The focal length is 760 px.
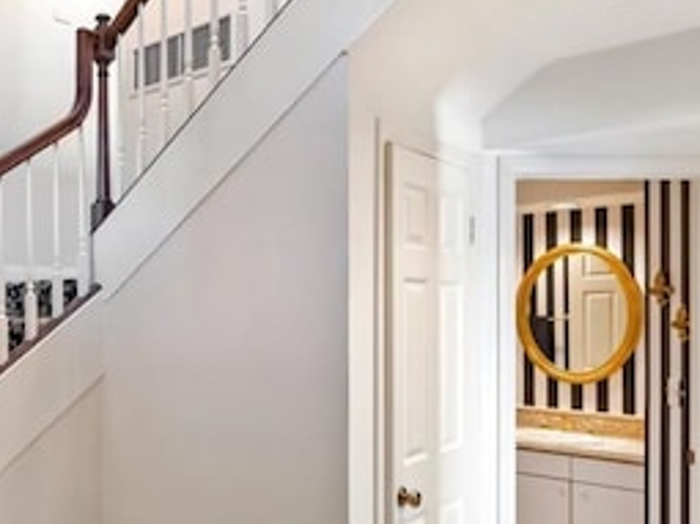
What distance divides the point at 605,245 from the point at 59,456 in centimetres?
303

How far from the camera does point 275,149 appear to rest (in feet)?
7.96

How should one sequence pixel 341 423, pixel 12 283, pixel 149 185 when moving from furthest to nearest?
1. pixel 12 283
2. pixel 149 185
3. pixel 341 423

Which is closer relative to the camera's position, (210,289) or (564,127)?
(210,289)

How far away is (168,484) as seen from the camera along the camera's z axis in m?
2.61

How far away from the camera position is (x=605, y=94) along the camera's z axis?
2.98m

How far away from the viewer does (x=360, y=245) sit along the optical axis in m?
2.32

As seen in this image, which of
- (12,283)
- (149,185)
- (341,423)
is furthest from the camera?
(12,283)

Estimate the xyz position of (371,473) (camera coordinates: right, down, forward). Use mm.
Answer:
(48, 644, 2339)

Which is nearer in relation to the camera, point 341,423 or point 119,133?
point 341,423

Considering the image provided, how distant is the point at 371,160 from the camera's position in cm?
241

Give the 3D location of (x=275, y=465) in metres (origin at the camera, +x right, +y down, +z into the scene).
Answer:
(-0.25, 0.65, 2.37)

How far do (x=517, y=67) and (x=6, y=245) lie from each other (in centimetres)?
238

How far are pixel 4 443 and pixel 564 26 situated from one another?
229 cm

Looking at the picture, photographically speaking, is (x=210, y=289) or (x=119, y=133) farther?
(x=119, y=133)

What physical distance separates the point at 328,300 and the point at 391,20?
812 millimetres

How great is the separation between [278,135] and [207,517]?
51.1 inches

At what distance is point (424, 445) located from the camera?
8.63 ft

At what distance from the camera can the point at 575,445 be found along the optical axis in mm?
4270

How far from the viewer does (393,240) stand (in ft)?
8.01

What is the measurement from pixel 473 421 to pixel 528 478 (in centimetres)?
146

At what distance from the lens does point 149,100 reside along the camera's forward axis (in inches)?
162

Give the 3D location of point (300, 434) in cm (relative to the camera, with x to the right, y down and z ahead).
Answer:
(-17, 53, 233)
